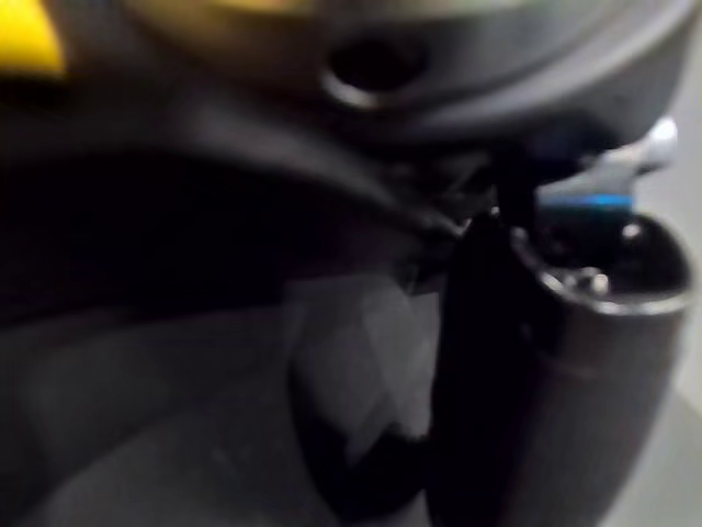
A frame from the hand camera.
Can you see whether point <229, 385> or point <527, 145> is farther from the camera? Answer: Point <229, 385>
How far is point <240, 161> from me, looking through this camera (centimetres)? A rough figure will do. Answer: 4 centimetres
Are the camera and point <600, 457> separated by more than 8 centimetres? Reply YES or NO. Answer: NO
